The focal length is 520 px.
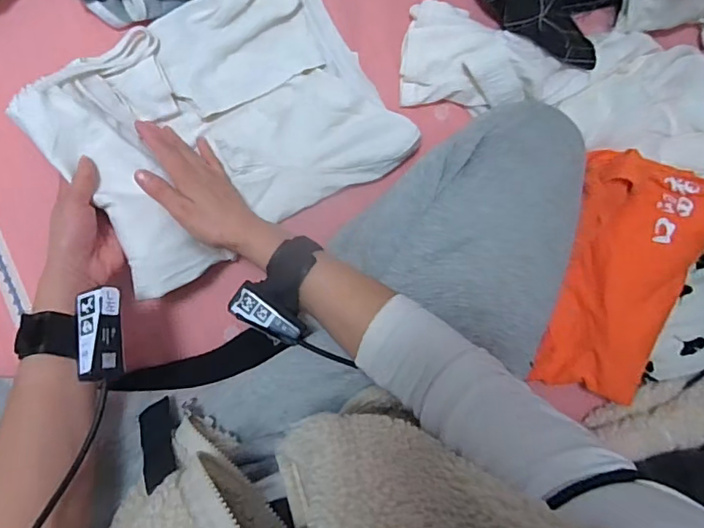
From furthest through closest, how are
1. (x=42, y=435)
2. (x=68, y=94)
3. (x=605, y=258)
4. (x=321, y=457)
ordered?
(x=605, y=258)
(x=68, y=94)
(x=42, y=435)
(x=321, y=457)

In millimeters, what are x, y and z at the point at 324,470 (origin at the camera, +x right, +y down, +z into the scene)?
(-16, 108, 276)

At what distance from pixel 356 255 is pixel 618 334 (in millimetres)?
297

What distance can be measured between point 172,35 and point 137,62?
48 millimetres

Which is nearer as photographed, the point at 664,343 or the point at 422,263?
the point at 422,263

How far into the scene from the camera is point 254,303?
45.6 cm

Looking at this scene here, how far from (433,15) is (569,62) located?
149mm

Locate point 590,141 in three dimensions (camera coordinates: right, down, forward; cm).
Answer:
(24.8, -13.0, 58.7)

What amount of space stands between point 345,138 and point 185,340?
0.272 meters

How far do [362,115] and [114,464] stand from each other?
0.409 meters

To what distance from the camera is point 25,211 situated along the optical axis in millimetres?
502

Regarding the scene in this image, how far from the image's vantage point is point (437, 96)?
1.914 ft

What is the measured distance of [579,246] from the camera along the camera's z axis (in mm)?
605

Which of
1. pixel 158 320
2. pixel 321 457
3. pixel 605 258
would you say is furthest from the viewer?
pixel 605 258

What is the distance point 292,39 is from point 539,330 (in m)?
0.384

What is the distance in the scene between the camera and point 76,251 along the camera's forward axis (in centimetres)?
42.0

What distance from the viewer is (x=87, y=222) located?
43.1 cm

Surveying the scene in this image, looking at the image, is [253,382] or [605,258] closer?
[253,382]

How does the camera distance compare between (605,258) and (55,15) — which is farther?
(605,258)

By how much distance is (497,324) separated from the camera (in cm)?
48.5

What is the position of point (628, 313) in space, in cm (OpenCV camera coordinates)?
(28.6, 5.1, 59.2)

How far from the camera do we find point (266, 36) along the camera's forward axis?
544 mm

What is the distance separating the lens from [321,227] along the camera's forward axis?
24.04 inches
